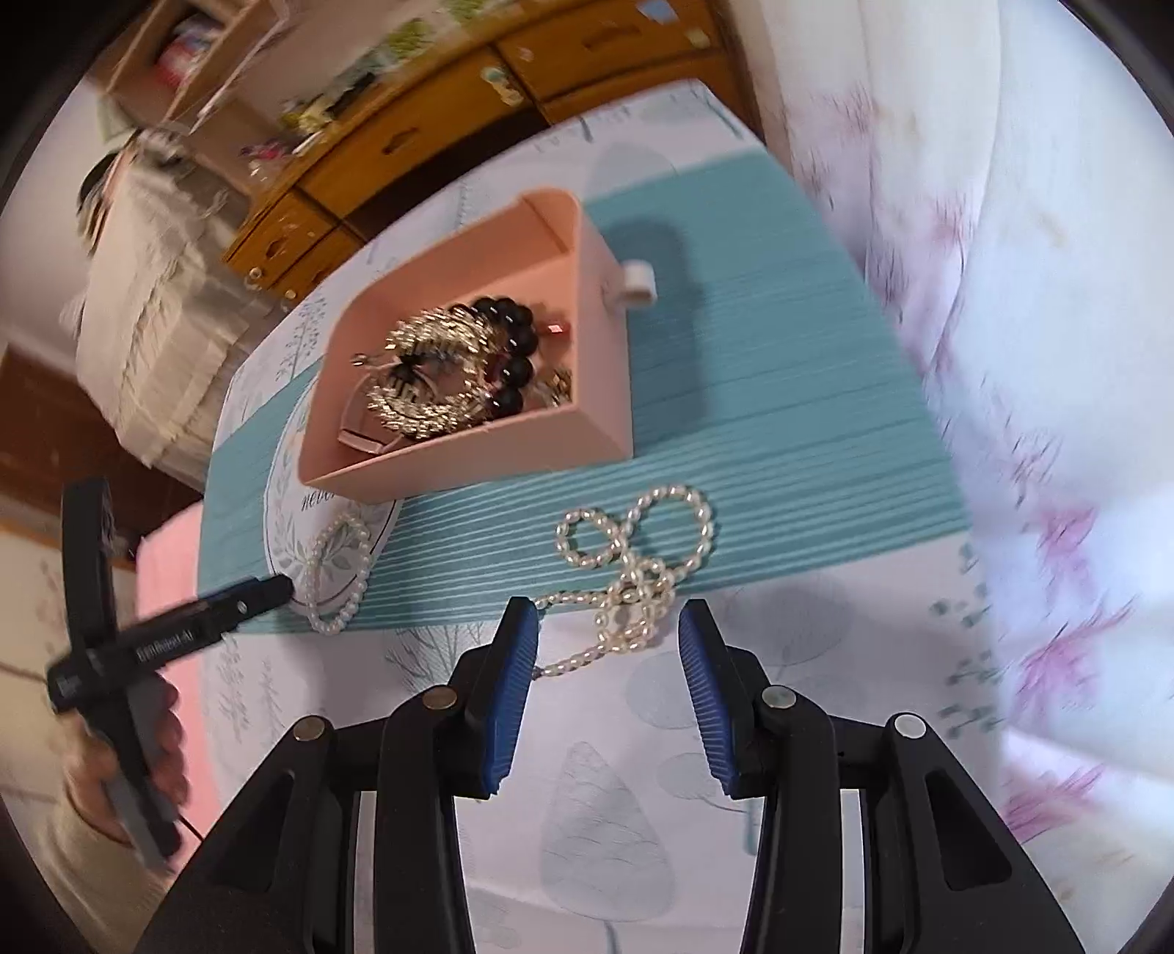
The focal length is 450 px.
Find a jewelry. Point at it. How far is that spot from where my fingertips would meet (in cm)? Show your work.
Where the fingertips would meet: at (610, 628), depth ≈ 12.9 cm
Jewelry: at (646, 584), depth ≈ 16.0 cm
Forward = object depth − fingertip depth = 16.0 − 12.9 = 3.1 cm
Right of the fingertips ≈ 1.3 cm
Down from the fingertips ≈ -0.8 cm
Distance = √(forward² + right² + down²) = √(3.1² + 1.3² + (-0.8)²) = 3.5 cm
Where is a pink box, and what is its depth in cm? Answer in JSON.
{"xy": [540, 253], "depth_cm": 22.2}
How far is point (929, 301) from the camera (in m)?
0.338
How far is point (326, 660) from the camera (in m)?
0.229
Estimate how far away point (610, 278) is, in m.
0.173
